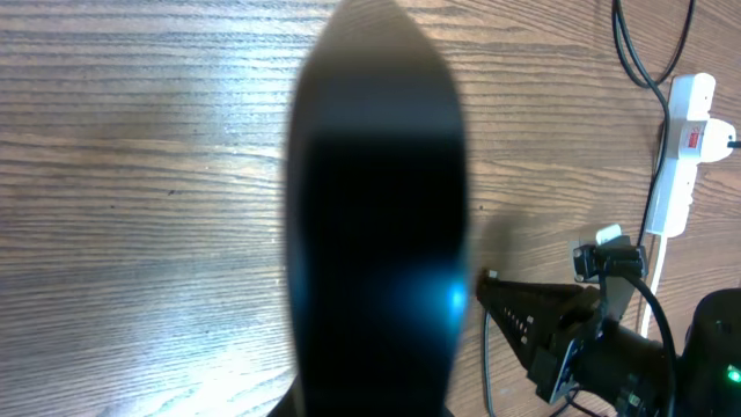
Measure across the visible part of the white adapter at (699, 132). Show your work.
Physical span ≈ 20.2 cm
Edge pixels: (681, 233), (710, 75)
Span in the image = sqrt((710 - 681)^2 + (233 - 75)^2) = 161 px
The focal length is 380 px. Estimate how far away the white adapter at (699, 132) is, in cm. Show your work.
Depth = focal length * physical span / span in the image = 380 * 20.2 / 161 = 47.7 cm
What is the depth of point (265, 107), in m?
0.242
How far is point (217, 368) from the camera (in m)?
0.260
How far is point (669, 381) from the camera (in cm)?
23.5
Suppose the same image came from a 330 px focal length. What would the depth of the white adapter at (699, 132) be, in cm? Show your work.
Depth = focal length * physical span / span in the image = 330 * 20.2 / 161 = 41.4 cm
